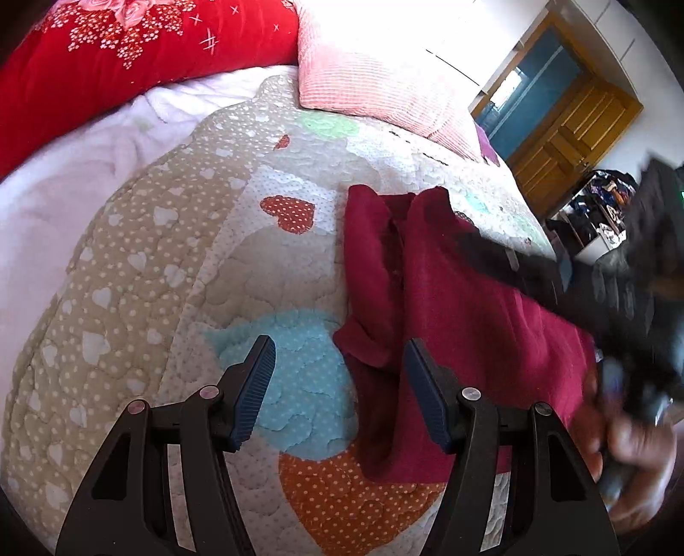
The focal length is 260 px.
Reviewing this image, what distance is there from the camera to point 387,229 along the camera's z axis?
20.1cm

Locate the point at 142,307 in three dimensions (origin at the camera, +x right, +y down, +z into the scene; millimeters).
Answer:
(-106, 14, 114)

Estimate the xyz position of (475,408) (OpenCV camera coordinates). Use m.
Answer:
(0.042, 0.039, 0.067)

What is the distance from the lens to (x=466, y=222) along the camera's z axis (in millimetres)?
292

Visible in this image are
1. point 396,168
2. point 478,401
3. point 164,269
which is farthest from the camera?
point 396,168

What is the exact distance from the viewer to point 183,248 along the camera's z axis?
14.4 centimetres

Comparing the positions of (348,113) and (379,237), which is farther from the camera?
(348,113)

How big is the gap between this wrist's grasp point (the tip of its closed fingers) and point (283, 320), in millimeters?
40

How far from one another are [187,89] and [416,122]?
37.8 centimetres

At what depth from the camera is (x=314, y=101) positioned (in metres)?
0.294

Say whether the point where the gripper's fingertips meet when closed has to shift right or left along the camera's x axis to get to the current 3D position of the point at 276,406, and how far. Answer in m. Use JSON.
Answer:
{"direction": "left", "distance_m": 0.031}

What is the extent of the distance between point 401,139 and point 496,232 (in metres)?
0.205

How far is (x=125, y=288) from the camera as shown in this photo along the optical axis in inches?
4.41

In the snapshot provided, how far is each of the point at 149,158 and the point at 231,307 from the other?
157 millimetres

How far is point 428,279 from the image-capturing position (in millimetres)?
168

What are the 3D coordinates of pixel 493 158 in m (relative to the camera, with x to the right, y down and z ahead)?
(0.453, -0.357, 0.616)

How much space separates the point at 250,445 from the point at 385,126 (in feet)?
1.444

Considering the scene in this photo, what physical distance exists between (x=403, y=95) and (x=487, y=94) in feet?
8.275

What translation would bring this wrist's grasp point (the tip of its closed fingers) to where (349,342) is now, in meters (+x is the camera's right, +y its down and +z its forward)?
(0.006, 0.000, 0.016)

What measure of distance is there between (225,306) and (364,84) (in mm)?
349

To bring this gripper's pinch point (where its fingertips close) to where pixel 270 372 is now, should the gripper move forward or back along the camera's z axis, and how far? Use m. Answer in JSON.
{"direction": "back", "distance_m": 0.022}

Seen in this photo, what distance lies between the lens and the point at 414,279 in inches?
6.45

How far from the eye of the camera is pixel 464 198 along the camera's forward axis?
353 millimetres

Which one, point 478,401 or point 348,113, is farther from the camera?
point 348,113

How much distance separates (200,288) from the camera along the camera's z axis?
13.8 centimetres

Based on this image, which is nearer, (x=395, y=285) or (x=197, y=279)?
(x=197, y=279)

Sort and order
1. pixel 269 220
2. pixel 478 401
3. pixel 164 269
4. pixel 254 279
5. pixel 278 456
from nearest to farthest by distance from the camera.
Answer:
pixel 478 401 → pixel 278 456 → pixel 164 269 → pixel 254 279 → pixel 269 220
